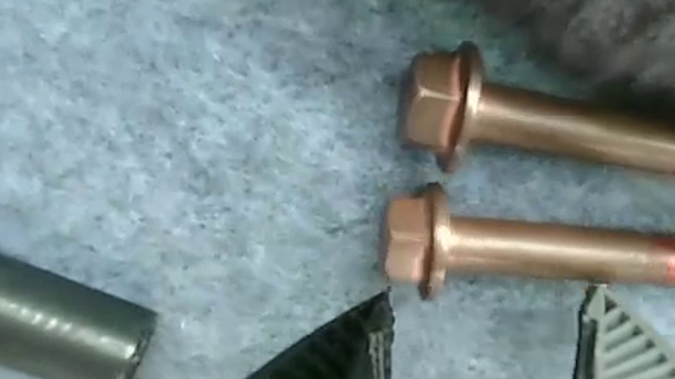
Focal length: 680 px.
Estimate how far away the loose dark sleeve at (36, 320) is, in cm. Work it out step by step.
Physical size ≈ 1.7 cm
Opposite edges: (18, 370), (54, 274)
Apparent size = sqrt((54 - 18)^2 + (370 - 274)^2) = 103 px
Depth = focal length * physical size / apparent size = 680 * 1.7 / 103 = 11.2 cm
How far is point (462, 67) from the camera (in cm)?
10.7
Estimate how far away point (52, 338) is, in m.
0.115
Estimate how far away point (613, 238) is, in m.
0.118
